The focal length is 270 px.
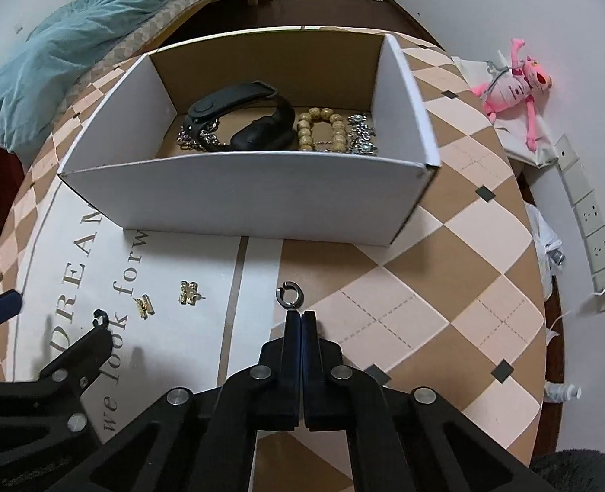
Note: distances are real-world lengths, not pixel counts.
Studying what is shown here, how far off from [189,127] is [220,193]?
0.051m

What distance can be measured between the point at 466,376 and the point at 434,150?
0.381 ft

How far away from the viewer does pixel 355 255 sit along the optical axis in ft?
0.467

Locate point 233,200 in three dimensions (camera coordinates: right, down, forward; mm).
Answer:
(-30, -20, 112)

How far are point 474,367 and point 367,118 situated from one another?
17.9cm

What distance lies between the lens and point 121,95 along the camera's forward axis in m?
0.125

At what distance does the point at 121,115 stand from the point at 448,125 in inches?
9.74

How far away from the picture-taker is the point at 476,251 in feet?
0.456

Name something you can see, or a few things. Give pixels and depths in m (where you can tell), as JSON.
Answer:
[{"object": "checkered mat", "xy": [453, 259], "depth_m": 0.138}, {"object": "pink plush toy", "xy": [514, 82]}, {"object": "white cardboard box", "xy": [259, 199], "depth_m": 0.110}, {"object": "silver hoop ring", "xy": [287, 296]}, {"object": "black ring", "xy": [101, 318]}, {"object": "power strip", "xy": [592, 229]}]

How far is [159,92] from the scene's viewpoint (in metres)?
0.165

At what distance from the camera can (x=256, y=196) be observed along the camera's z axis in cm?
10.8

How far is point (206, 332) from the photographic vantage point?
0.130 metres

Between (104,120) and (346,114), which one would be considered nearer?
(104,120)

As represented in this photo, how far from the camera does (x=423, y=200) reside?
154mm

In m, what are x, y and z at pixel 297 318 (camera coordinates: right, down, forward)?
(-0.002, 0.031, 0.110)

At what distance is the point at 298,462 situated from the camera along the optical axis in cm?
10.1

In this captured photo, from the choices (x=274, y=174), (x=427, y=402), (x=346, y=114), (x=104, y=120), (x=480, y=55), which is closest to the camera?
(x=427, y=402)

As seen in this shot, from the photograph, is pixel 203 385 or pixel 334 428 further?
pixel 203 385
